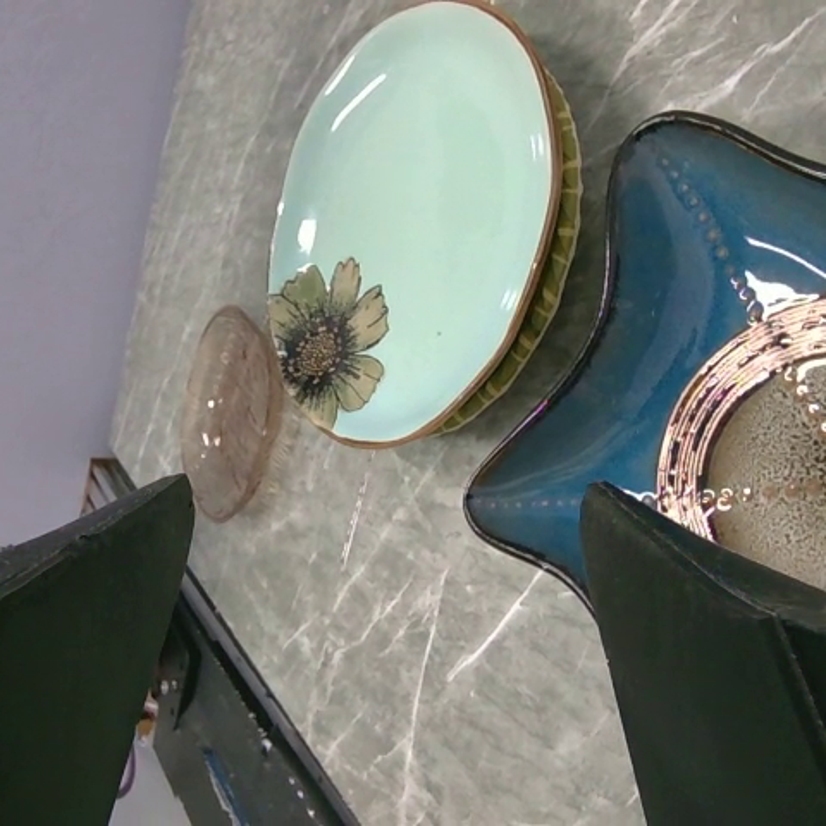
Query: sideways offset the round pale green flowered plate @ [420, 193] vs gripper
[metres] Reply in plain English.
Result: 0.011 m right, roughly.
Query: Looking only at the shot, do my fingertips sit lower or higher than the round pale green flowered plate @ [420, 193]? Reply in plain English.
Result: The fingertips are lower in the shot.
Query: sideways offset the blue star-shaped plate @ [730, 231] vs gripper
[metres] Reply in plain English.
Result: 0.099 m right, roughly.
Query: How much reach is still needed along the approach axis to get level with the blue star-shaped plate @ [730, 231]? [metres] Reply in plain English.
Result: Looks like 0.085 m.
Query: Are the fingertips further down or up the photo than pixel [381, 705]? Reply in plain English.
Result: The fingertips are further up in the photo.
